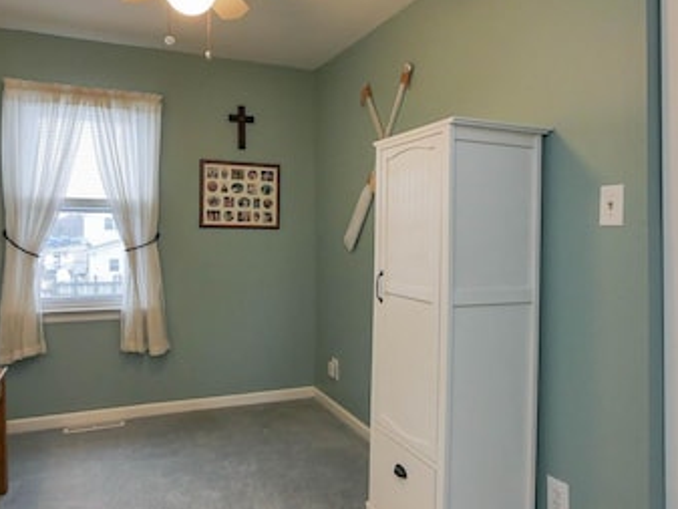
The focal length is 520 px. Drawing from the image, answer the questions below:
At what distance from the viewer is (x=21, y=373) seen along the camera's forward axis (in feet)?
10.6

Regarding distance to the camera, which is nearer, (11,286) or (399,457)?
(399,457)

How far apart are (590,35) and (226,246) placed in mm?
2663

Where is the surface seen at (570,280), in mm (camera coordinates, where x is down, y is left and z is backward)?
(91, -820, -1883)

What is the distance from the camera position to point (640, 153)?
5.37 feet

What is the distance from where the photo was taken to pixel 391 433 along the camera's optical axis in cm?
212

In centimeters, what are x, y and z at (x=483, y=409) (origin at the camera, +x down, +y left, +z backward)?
(55, -51, -188)

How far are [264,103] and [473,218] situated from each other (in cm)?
242

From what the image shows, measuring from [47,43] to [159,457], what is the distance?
8.59 ft

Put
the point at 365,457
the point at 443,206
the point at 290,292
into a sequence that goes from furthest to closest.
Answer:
1. the point at 290,292
2. the point at 365,457
3. the point at 443,206

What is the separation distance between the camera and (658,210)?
5.33ft

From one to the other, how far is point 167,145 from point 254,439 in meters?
2.01

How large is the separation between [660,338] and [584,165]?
0.61 m

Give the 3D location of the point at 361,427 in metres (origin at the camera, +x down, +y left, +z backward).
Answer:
(1.08, -0.14, -3.31)

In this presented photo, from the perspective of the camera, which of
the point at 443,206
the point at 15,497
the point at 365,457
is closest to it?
the point at 443,206

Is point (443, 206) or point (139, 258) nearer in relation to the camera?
point (443, 206)

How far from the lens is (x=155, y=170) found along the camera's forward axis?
3466 mm

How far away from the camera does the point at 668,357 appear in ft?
5.36

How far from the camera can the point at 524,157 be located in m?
1.92

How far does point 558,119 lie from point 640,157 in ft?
1.20

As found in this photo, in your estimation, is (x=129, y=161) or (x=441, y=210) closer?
(x=441, y=210)

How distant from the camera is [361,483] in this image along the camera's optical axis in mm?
2664

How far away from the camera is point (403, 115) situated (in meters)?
2.91
